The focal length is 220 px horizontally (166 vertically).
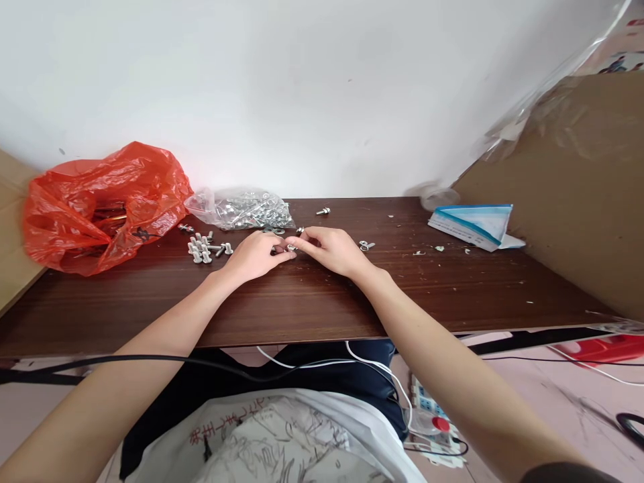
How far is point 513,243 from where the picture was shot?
0.495 m

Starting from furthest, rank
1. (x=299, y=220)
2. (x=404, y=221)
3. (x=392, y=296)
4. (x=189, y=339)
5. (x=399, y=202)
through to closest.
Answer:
1. (x=399, y=202)
2. (x=404, y=221)
3. (x=299, y=220)
4. (x=392, y=296)
5. (x=189, y=339)

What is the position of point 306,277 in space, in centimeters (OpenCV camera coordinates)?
(-2.3, 7.1, 32.6)

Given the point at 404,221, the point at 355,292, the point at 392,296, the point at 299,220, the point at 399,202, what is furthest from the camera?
the point at 399,202

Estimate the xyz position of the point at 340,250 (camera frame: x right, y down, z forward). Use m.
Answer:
(0.022, 0.015, 0.295)

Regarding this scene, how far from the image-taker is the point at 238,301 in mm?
264

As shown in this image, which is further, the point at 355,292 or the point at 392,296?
the point at 355,292

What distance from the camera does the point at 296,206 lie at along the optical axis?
0.494 meters

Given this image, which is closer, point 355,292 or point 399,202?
point 355,292

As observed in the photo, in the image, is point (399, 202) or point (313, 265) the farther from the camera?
point (399, 202)

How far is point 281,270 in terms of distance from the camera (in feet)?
1.071

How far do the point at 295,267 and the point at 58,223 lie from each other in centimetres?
37.7

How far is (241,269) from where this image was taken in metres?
0.250

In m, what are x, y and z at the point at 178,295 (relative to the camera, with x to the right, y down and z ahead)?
(-0.191, 0.098, 0.252)

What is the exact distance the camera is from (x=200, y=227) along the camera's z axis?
0.362 m

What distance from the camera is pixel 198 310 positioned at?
20.0cm

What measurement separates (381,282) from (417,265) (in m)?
0.140

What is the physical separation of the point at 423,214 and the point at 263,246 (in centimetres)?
40.9

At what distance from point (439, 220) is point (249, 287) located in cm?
40.5

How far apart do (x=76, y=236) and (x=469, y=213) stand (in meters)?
0.658

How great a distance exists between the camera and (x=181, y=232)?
13.63 inches

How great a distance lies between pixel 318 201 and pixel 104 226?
447mm

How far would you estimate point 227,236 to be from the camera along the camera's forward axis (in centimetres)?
37.6
